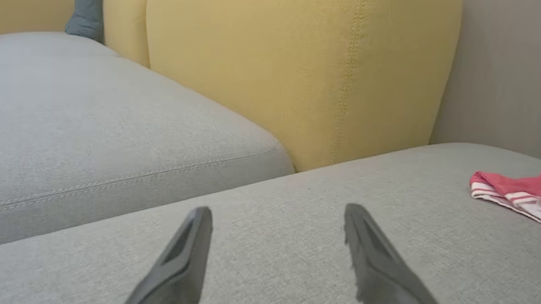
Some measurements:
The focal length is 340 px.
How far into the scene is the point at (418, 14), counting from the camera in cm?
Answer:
around 56.3 cm
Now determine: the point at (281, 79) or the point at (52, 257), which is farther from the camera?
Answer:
the point at (281, 79)
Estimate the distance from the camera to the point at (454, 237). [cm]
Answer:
around 26.2 cm
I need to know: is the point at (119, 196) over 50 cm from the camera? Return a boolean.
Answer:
false
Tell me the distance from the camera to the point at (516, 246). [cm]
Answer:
around 25.8 cm
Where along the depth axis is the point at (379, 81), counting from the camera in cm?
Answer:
around 56.7 cm
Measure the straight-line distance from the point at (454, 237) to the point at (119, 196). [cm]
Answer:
around 38.3 cm
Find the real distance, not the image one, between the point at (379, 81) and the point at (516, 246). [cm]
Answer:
around 36.4 cm
